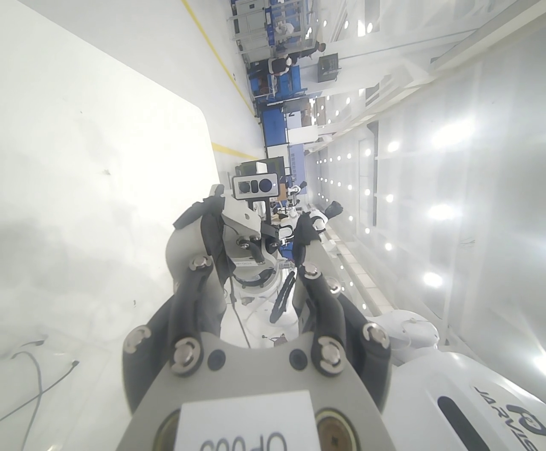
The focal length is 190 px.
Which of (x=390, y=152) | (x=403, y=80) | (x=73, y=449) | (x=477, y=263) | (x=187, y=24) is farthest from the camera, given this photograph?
(x=390, y=152)

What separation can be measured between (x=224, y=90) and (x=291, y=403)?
388.8cm

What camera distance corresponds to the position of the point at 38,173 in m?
0.208

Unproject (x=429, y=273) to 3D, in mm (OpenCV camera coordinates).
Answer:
(3630, 1076, 4135)

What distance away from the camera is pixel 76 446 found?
213 millimetres

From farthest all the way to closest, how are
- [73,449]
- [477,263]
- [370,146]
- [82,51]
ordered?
[370,146] → [477,263] → [82,51] → [73,449]

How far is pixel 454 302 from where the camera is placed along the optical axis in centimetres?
371.0

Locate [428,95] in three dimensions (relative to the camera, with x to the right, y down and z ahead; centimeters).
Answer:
(341.5, -263.4, 391.8)

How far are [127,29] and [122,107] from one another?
1682 mm

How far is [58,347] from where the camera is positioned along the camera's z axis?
0.681ft

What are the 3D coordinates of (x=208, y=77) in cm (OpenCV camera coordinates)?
(-73.5, -197.7, 257.3)

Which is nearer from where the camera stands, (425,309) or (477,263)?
(477,263)

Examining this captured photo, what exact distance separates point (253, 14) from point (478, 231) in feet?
19.534

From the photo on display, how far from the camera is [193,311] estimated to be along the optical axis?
72 millimetres

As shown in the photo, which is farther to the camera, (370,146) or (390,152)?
(370,146)

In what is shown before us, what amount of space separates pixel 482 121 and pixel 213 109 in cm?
435.5

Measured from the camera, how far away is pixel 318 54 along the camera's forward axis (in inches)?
177.95

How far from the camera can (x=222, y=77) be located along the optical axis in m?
3.160

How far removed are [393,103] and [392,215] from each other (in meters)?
2.725

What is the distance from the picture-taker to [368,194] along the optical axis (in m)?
5.762

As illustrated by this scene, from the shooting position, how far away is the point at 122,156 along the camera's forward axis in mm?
317

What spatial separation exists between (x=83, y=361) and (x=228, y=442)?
301 millimetres

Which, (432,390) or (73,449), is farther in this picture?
(432,390)
